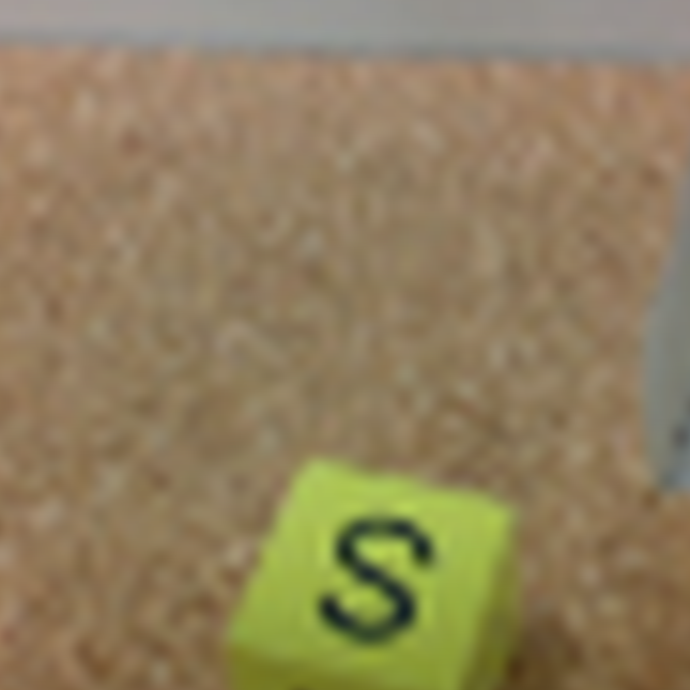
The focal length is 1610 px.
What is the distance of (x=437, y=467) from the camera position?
11.18 inches

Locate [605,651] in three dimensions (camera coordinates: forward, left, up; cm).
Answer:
(25.7, -4.2, -4.9)

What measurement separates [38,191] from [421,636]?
0.15 meters

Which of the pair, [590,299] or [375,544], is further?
[590,299]

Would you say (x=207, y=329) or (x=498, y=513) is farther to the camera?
(x=207, y=329)

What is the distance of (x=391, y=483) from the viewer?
0.24m

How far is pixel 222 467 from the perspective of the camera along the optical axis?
0.937ft

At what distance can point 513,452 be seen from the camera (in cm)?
28.6

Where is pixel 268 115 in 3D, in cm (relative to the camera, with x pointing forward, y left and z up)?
(35.1, 1.7, 5.0)

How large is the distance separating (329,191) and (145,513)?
88 millimetres

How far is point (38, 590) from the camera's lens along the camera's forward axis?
0.27 meters

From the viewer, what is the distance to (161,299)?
1.032 ft

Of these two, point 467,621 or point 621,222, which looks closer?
point 467,621

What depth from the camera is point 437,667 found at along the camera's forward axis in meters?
0.22

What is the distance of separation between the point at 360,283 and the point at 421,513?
0.09 metres

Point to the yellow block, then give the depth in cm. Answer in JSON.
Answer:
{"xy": [375, 621], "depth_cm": 22.3}

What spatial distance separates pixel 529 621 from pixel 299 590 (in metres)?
0.05

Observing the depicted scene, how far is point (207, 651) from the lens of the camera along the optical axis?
0.26 m
